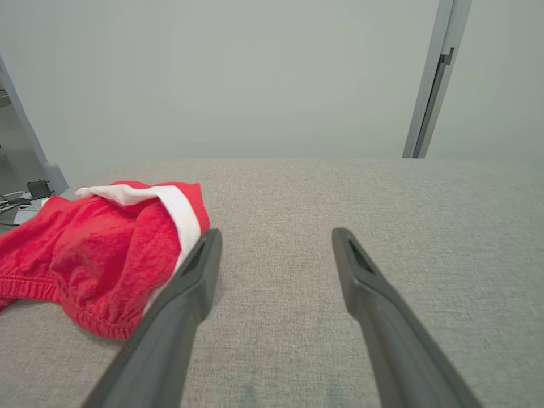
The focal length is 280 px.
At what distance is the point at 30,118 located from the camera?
0.698 meters

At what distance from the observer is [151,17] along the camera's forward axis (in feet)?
1.827

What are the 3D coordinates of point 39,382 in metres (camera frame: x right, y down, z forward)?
(-0.145, 0.112, 0.174)

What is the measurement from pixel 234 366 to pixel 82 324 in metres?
0.100

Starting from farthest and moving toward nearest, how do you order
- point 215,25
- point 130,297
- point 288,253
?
point 215,25 → point 288,253 → point 130,297

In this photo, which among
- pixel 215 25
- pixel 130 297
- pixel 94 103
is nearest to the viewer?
pixel 130 297

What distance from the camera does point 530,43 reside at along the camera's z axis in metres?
0.541

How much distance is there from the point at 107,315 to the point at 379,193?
0.915 ft

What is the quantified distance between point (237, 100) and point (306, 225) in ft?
1.514

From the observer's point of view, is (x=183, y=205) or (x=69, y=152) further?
(x=69, y=152)

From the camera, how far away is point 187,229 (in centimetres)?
17.1

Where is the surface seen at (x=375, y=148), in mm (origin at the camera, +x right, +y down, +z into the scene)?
(259, -137, 692)

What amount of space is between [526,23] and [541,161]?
350 millimetres

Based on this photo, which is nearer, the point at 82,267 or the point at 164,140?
the point at 82,267

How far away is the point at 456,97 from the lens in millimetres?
619

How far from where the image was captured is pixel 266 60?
58.9 cm

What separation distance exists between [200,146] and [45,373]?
593 millimetres

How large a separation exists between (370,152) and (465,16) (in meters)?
0.335

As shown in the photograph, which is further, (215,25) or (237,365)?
(215,25)

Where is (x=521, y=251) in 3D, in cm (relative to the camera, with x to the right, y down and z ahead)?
(21.8, 4.2, 23.3)

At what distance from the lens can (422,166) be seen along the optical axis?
39.0 centimetres

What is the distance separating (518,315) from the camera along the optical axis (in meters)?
0.186

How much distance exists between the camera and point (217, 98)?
64.2cm
